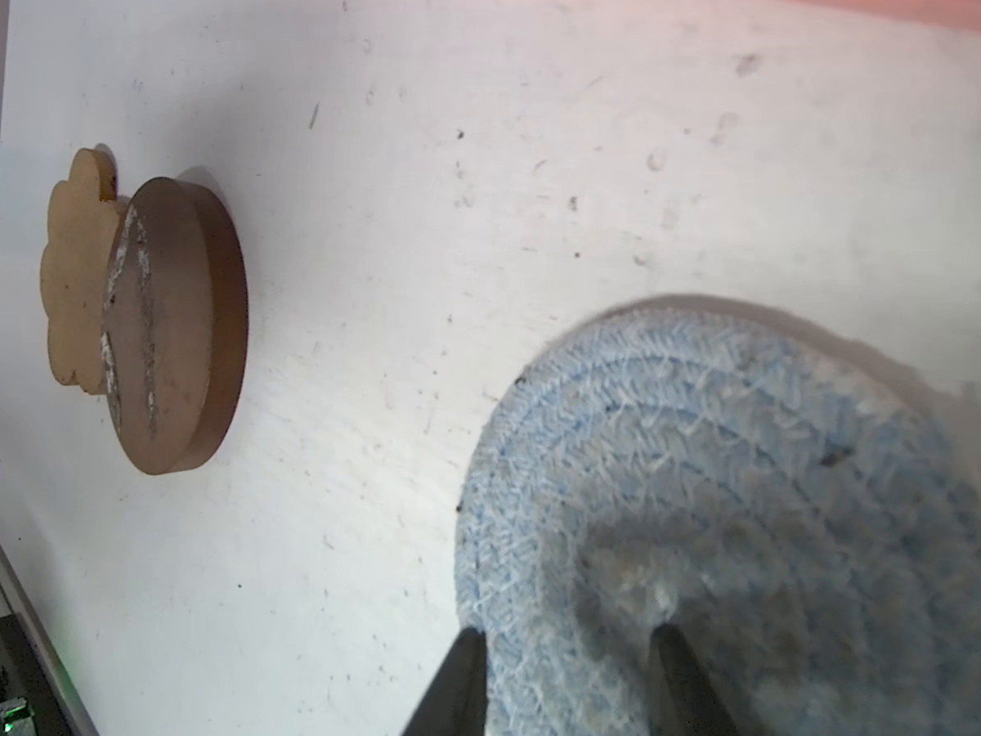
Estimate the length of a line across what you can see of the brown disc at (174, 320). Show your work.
Actual size ≈ 10.1 cm
Endpoints: (168, 472), (181, 183)
Size in pixels = √((181 − 168)² + (472 − 183)²) = 289 px
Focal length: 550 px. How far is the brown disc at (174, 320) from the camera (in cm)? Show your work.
Depth = focal length × actual size / size in pixels = 550 × 10.1 / 289 = 19.2 cm
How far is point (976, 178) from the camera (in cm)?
7.7
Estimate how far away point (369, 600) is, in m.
0.152
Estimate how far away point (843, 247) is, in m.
0.087
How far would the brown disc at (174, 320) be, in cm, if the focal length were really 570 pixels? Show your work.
Depth = focal length × actual size / size in pixels = 570 × 10.1 / 289 = 19.9 cm
